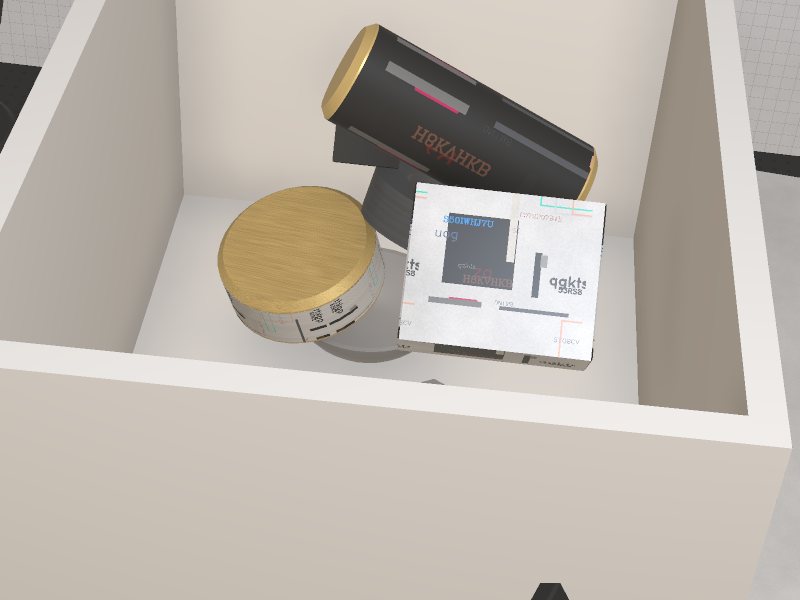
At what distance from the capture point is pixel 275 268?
0.833 meters

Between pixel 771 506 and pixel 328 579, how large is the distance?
16.4cm

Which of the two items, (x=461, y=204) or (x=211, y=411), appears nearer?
(x=211, y=411)

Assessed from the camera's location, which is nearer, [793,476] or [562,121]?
[793,476]

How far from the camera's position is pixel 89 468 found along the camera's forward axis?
1.875 ft

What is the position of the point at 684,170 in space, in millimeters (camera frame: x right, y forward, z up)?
(136, 768, 62)

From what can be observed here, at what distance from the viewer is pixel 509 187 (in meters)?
0.789

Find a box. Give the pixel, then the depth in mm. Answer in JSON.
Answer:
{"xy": [502, 277], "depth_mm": 757}

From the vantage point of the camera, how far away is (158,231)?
2.980 feet

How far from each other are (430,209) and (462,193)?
1.7cm

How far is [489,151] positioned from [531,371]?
147mm

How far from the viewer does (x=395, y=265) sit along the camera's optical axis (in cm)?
90.4

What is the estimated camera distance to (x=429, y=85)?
30.49 inches

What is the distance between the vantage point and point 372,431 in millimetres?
547

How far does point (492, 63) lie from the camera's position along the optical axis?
0.899 meters

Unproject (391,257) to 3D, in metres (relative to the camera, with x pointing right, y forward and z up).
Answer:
(-0.005, 0.903, 0.024)

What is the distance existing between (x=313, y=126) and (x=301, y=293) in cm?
15.3
